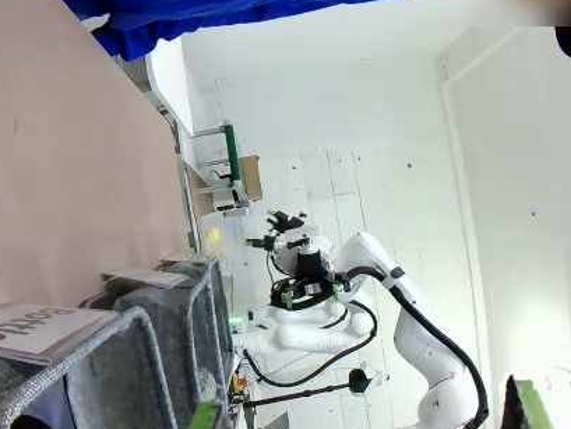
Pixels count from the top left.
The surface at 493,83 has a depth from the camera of 303 cm.
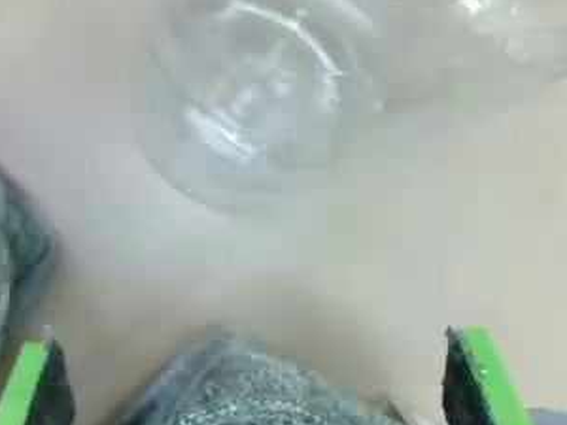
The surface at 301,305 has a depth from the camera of 26 cm.
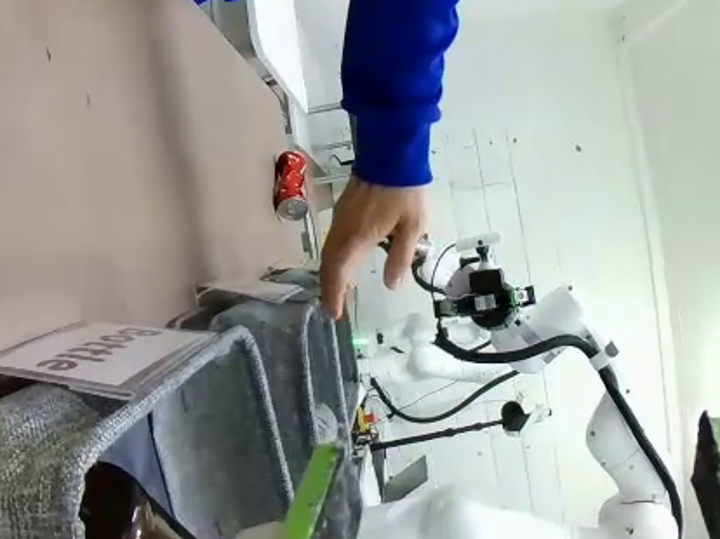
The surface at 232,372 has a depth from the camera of 43 cm.
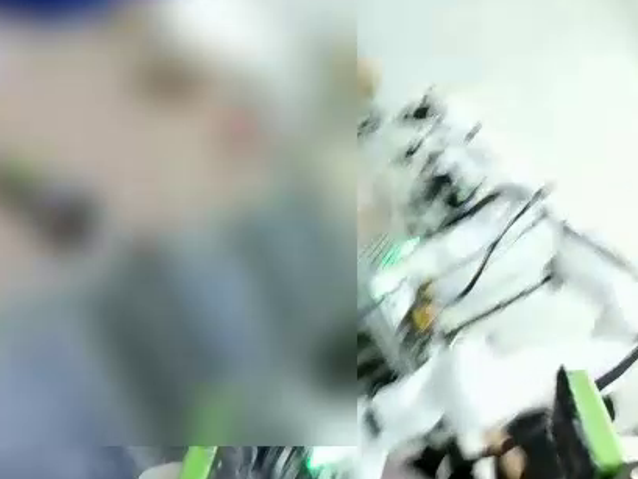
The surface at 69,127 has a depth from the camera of 64 cm.
